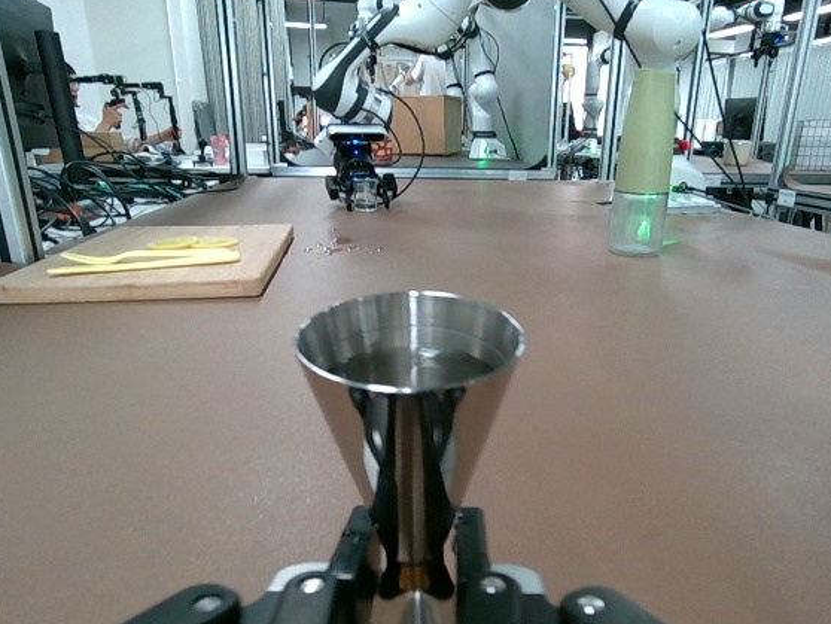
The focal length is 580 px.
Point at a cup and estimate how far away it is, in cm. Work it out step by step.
Pixel: (638, 215)
Edges: (611, 223), (663, 224)
Size in pixels = sqrt((663 - 611)^2 + (224 - 223)^2) = 52 px
Real size ≈ 6.6 cm
Depth = focal length * real size / size in pixels = 580 * 6.6 / 52 = 73.6 cm
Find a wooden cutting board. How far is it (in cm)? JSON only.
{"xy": [264, 242], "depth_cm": 72.3}
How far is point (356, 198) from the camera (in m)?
1.13
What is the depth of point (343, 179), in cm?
111.1
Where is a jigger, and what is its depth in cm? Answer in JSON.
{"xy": [407, 368], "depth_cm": 14.4}
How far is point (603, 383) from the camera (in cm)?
37.8
